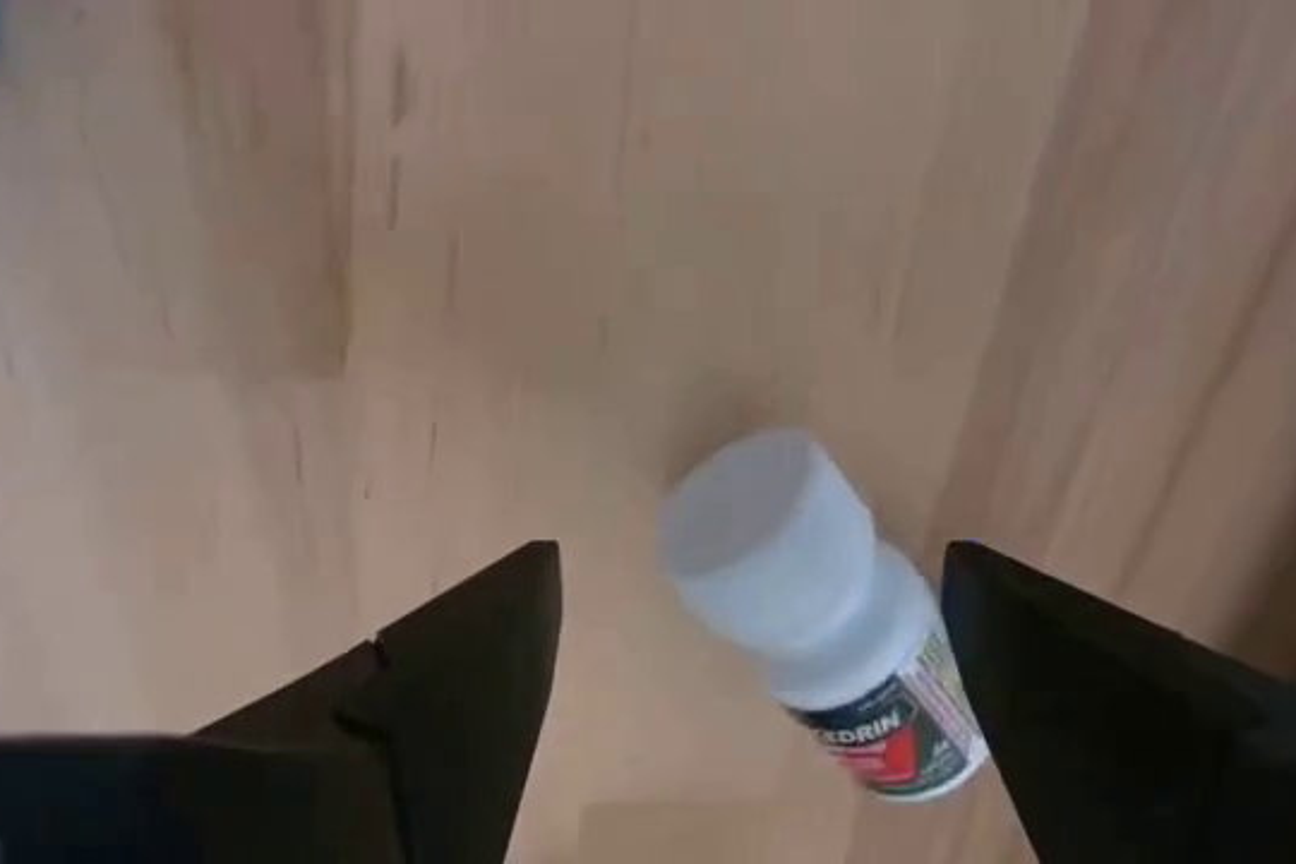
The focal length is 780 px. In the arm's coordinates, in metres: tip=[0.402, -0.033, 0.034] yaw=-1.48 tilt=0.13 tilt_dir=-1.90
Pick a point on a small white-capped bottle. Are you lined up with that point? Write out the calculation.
Small white-capped bottle: pixel (814, 608)
Spot straight below the gripper: (731, 495)
Gap right in the image ≈ 0.012 m
Gap up in the image ≈ -0.015 m
Image right, in the arm's axes = (cos(yaw), sin(yaw)) = (cos(-1.48), sin(-1.48)) = (0.091, -0.996)
Image up, in the arm's axes = (-sin(yaw), cos(yaw)) = (0.996, 0.091)
Move = gap right × image right + gap up × image up = 0.012 × (0.091, -0.996) + (-0.015) × (0.996, 0.091) = (-0.014, -0.013) m
New position = tip + move = (0.402, -0.033) + (-0.014, -0.013) = (0.388, -0.046) m
Length of the move = √((-0.014)² + (-0.013)²) = 0.019 m
Lined up (within 0.02 m)? 0.019 < 0.02, so yes
